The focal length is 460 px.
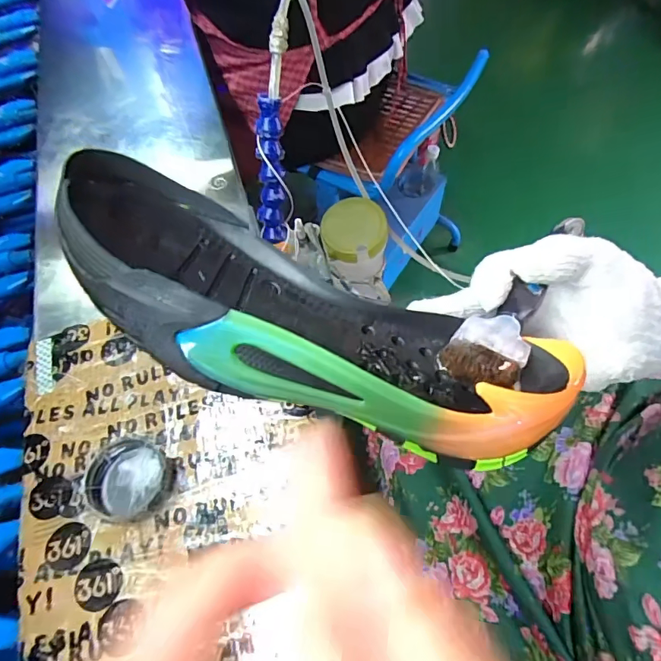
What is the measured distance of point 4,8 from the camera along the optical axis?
35.04 inches

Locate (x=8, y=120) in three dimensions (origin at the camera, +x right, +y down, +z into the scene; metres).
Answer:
(-0.469, -0.306, 0.667)

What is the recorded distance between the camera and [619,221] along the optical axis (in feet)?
5.691

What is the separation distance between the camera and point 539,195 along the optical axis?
5.949ft

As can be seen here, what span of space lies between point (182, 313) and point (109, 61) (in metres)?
1.433

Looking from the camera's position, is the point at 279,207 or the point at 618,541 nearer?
the point at 618,541

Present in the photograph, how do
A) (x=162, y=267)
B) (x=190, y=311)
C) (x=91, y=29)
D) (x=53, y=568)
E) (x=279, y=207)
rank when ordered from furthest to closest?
1. (x=91, y=29)
2. (x=279, y=207)
3. (x=53, y=568)
4. (x=162, y=267)
5. (x=190, y=311)

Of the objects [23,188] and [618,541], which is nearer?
[618,541]

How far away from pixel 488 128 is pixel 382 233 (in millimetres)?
1583

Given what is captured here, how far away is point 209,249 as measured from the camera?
0.228m

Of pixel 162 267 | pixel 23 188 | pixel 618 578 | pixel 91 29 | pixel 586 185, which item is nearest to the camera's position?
pixel 162 267

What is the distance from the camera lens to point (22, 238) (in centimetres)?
56.9

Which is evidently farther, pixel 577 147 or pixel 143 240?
pixel 577 147

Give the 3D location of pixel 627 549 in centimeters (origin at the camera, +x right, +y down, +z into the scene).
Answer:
(19.9, 14.7, 30.6)

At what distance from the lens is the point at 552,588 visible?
354mm

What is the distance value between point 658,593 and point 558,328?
0.176 metres

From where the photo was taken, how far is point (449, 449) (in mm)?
195

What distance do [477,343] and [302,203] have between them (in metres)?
1.320

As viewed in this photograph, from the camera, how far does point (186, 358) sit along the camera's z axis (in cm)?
16.5

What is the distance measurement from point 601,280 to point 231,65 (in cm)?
70.9

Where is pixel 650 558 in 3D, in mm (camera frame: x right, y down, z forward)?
(204, 145, 291)

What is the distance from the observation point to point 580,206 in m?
1.802

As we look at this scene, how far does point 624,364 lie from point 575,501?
156 millimetres
